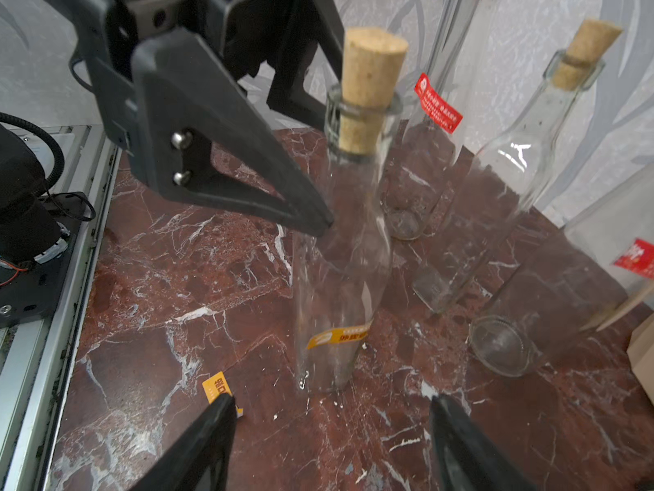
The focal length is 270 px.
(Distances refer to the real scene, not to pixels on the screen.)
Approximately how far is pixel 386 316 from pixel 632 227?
8.91 inches

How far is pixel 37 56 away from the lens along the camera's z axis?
0.47 meters

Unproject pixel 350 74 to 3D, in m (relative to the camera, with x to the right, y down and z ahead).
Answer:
(0.008, -0.054, 0.093)

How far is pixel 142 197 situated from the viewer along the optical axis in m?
0.44

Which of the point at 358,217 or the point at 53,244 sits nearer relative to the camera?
the point at 358,217

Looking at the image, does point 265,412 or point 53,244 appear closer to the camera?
point 265,412

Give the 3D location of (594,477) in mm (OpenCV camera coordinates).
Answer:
(250, 201, 250)

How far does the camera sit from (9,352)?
281 millimetres

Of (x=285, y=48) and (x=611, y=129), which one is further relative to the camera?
(x=611, y=129)

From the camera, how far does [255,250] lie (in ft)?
1.27

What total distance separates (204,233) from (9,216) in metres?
0.19

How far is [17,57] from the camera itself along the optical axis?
0.46m

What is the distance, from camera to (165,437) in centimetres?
24.5

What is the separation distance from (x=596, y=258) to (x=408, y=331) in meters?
0.19

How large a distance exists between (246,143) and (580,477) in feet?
1.26

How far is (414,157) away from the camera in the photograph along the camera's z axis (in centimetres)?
34.4

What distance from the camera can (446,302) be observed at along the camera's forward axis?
1.082ft
